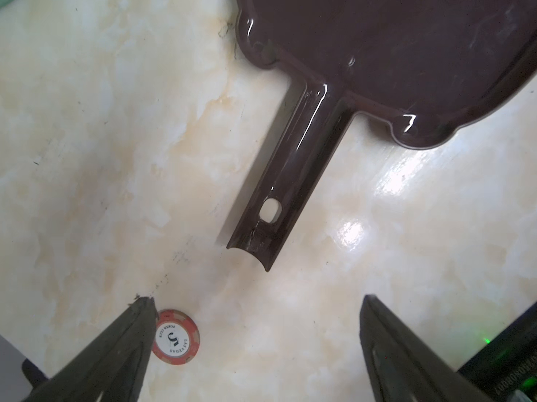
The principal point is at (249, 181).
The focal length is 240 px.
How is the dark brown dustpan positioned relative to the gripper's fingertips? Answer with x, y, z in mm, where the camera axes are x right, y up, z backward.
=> (87, 115, -37)
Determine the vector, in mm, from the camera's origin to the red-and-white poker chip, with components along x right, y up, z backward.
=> (-58, -118, -182)
